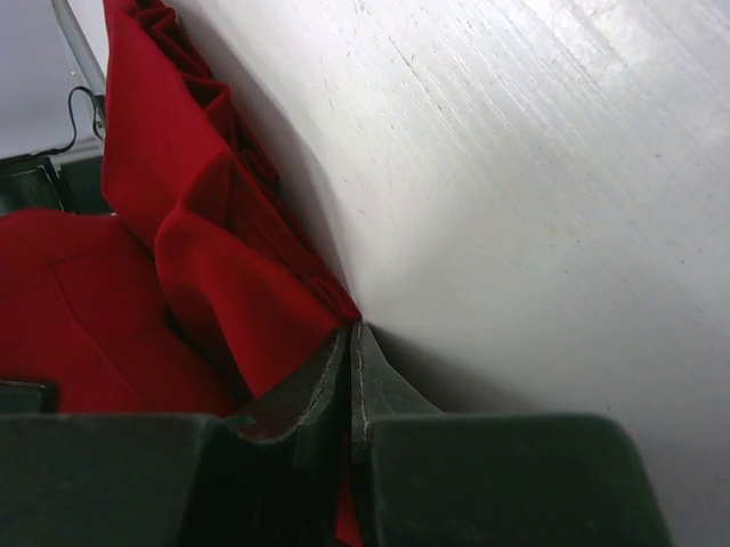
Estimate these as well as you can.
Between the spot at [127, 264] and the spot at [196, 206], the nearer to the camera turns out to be the spot at [196, 206].
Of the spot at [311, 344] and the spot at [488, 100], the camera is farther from the spot at [311, 344].
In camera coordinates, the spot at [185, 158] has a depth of 5.8in.
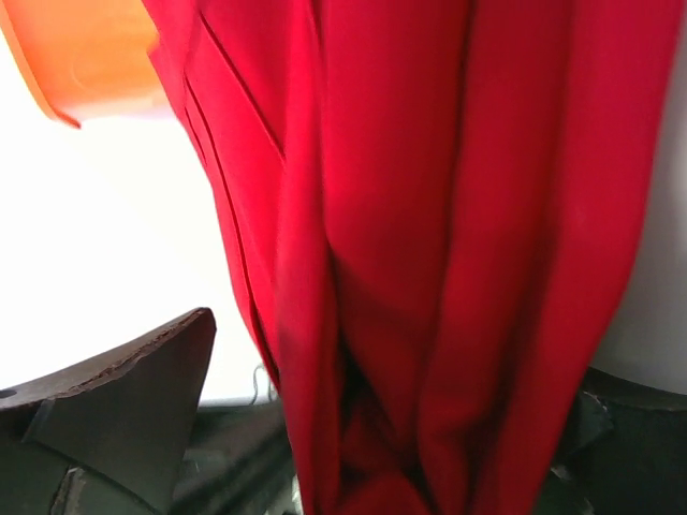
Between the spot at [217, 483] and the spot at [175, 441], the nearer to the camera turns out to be the spot at [175, 441].
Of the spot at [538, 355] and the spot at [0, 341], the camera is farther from the spot at [0, 341].
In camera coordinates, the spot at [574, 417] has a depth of 2.8in.
